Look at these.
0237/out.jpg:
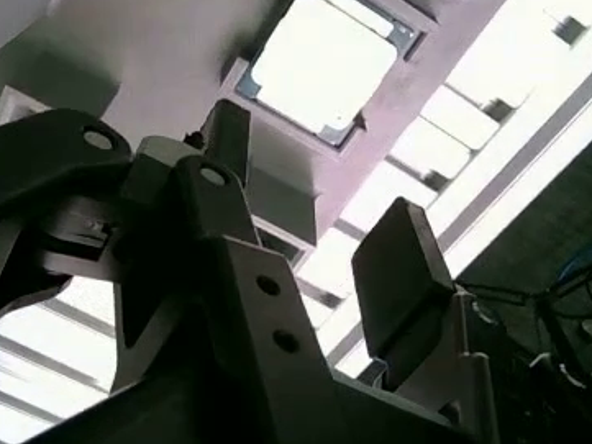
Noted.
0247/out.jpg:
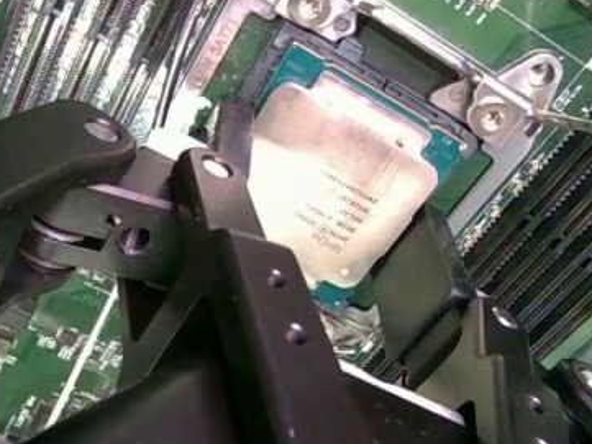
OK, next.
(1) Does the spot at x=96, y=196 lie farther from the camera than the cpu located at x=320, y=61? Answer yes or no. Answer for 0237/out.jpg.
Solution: no
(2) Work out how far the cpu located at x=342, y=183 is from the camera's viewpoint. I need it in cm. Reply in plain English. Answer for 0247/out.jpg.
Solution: Roughly 14.9 centimetres.
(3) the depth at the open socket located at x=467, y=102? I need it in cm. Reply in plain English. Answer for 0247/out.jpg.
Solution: The open socket located at x=467, y=102 sits about 14.5 centimetres away.
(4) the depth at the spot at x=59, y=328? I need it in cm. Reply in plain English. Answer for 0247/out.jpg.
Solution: Maybe 18.2 centimetres.
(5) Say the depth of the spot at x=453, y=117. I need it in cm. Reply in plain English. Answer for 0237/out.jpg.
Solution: That's 27.3 centimetres.
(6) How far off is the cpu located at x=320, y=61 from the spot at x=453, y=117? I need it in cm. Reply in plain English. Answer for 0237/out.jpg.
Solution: Roughly 6.9 centimetres in a straight line.
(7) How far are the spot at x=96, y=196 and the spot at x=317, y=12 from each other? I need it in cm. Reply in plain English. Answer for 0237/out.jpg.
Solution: About 14.6 centimetres.
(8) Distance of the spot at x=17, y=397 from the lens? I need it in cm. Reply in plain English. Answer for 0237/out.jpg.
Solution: I'd say 35.9 centimetres.
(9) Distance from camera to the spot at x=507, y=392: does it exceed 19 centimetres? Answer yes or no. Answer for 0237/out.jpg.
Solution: no
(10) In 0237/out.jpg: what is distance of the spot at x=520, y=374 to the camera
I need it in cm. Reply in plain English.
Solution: It's 10.9 centimetres away.
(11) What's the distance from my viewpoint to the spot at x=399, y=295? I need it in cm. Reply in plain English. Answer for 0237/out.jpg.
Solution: That's 14.1 centimetres.
